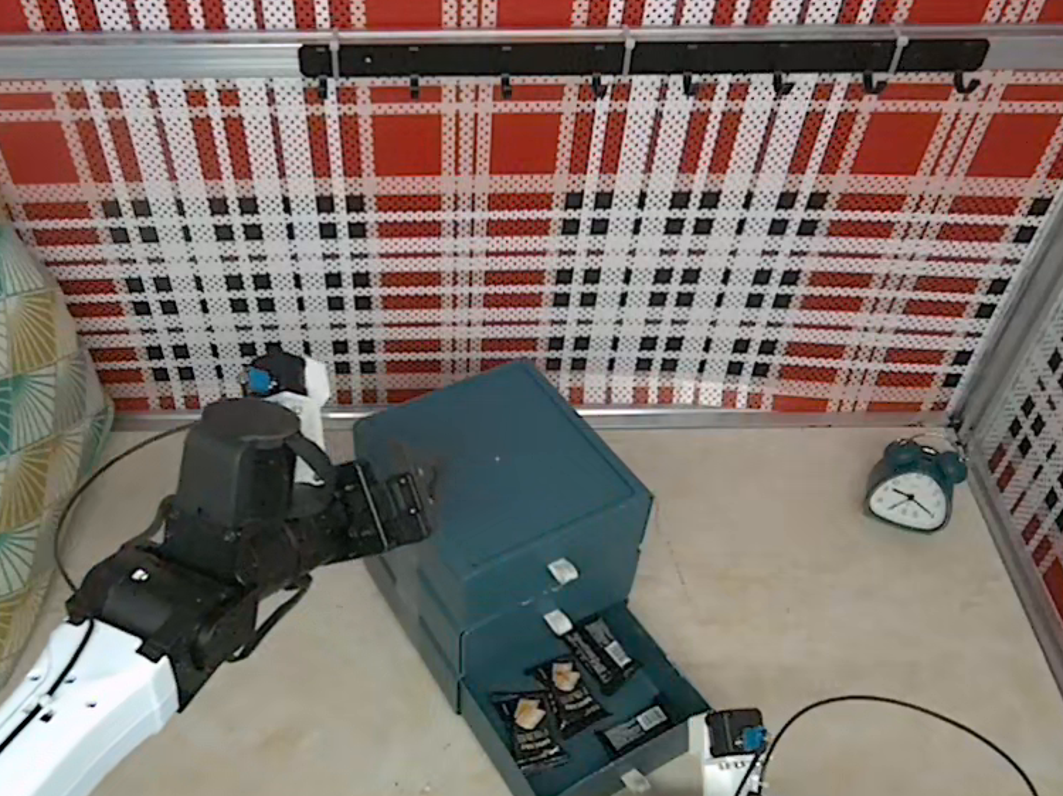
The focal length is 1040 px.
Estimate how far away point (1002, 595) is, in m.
1.080
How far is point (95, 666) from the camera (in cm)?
52.0
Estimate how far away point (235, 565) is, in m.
0.583
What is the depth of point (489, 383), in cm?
96.2
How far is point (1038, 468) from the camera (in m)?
1.159
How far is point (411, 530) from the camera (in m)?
0.690
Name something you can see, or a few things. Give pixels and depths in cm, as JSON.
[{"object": "black hook rail", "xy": [783, 60], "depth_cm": 90.3}]
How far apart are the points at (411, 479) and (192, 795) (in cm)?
42.5
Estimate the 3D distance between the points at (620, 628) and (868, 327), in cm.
49.8
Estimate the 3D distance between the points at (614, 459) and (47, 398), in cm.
54.0
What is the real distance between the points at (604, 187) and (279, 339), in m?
0.410
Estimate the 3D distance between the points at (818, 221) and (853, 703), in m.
0.591
